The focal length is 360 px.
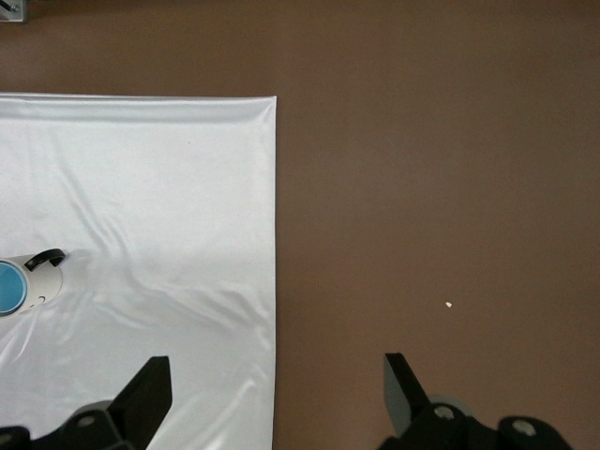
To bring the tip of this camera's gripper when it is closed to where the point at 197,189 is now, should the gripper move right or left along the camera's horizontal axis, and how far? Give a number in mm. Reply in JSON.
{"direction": "left", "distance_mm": 169}

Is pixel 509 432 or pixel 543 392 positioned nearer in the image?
pixel 509 432

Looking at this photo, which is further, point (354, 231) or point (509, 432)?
point (354, 231)

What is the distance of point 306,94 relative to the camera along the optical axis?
0.615 m

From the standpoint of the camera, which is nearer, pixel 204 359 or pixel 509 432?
pixel 509 432

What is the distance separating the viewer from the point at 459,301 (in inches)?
24.80

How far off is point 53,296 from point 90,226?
0.452ft

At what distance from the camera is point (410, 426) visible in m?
0.103

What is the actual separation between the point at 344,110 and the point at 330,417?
54.0 centimetres

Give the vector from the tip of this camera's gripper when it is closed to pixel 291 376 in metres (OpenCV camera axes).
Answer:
(-0.009, 0.205, 0.476)

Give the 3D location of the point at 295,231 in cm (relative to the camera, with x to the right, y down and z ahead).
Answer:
(-1.1, 0.8, 62.7)

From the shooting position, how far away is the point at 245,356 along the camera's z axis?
636 millimetres

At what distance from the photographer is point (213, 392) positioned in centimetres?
64.0

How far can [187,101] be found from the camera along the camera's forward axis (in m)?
0.615

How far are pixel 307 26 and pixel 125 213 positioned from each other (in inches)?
17.57

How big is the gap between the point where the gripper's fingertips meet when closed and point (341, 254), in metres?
0.471

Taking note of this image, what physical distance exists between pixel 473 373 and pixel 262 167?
51.7 centimetres

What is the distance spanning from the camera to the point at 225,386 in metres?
0.639

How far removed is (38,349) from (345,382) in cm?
54.6

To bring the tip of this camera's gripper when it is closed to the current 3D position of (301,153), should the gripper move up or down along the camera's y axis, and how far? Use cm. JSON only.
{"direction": "up", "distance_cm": 18.5}

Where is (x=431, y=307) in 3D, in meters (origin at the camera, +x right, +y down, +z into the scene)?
(0.226, 0.142, 0.631)

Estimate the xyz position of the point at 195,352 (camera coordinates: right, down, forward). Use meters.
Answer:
(-0.188, 0.221, 0.636)

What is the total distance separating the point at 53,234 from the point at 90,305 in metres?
0.138

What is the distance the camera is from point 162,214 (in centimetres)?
62.5

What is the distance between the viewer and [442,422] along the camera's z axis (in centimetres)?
9.9
